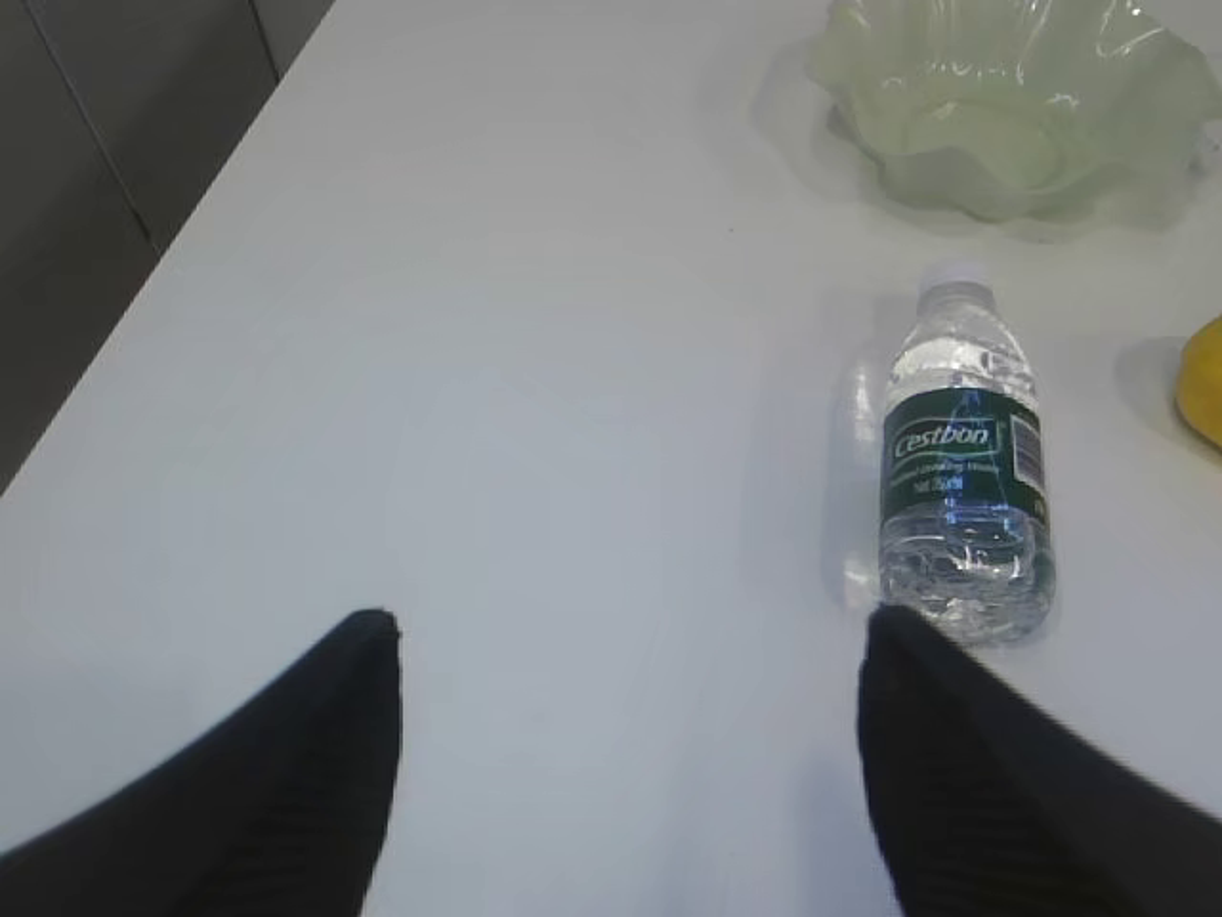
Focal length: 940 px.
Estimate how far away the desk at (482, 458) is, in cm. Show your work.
Real size ~ 51.8 cm
Edge pixels: (29, 458), (1209, 458)
Size in pixels = 1209 - 29 = 1180 px
Distance = focal length * real size / size in pixels = 940 * 51.8 / 1180 = 41.3 cm
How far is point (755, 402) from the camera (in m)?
0.44
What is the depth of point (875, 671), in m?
0.11
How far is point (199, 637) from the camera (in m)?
0.36
